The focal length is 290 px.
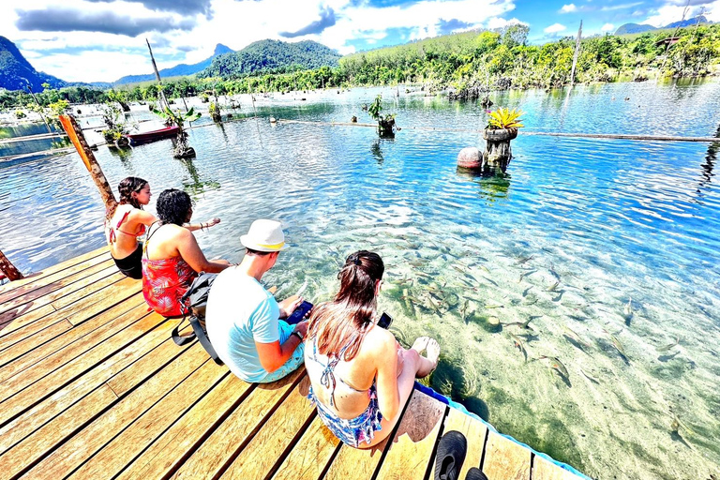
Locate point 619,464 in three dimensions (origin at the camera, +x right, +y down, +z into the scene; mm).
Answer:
(3078, 2666, 3418)

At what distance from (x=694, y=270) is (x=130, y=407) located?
10.5 m

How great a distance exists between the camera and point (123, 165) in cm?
2130

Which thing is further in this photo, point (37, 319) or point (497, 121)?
point (497, 121)

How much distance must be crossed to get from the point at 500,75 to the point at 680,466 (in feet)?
257

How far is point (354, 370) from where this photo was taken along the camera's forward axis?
218 centimetres

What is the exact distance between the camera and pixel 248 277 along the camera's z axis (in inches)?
107

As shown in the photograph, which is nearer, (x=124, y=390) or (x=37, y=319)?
(x=124, y=390)

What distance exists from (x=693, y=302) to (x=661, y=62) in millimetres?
88589

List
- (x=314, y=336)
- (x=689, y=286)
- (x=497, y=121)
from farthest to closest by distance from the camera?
(x=497, y=121)
(x=689, y=286)
(x=314, y=336)

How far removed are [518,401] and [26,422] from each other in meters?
5.90

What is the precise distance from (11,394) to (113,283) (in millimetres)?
2501

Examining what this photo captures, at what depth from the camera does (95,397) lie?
3172 mm

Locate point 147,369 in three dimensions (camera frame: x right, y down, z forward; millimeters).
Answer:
(-2598, 1589, 3521)

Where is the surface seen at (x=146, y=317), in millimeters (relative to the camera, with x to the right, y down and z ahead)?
(-3329, 1207, 4492)

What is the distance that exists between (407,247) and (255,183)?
34.2 feet

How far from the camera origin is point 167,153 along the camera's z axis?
24.3m

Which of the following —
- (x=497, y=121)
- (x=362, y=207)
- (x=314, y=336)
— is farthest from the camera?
(x=497, y=121)

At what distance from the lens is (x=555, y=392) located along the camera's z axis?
4.29 m

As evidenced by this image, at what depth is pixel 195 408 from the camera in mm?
2992

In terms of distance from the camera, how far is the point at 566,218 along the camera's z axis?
9.10 meters

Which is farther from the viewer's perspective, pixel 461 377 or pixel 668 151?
pixel 668 151

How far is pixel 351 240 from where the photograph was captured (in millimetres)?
8922
